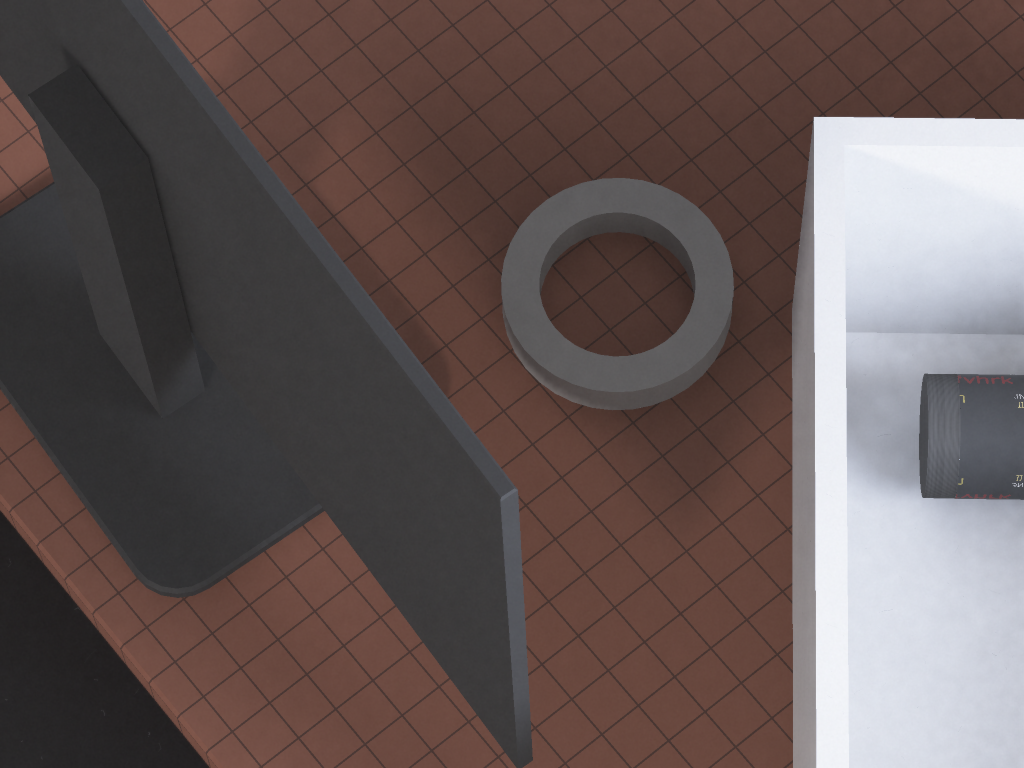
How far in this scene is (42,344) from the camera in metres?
1.998

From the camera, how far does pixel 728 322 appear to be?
1.991 meters

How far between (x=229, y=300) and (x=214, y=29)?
32.6 cm

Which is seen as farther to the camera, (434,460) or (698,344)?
(698,344)

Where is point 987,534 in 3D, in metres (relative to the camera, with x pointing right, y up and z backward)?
(0.228, -0.072, -1.960)

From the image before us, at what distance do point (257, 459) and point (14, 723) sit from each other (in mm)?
794

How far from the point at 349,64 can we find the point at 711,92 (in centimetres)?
18.3

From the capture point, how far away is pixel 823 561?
1.727 meters

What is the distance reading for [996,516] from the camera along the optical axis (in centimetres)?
196.3

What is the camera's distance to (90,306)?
2005mm

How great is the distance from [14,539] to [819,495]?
1.129 m

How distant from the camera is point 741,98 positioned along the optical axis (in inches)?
80.72

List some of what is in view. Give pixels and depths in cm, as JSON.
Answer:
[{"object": "monitor", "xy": [232, 357], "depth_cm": 186.4}]

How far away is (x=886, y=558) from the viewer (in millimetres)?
1956

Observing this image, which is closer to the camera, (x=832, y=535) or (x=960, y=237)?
(x=832, y=535)

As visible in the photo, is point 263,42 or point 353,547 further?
point 263,42

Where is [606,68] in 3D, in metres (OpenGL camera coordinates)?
(0.047, 0.159, -2.058)

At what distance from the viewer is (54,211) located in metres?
2.024
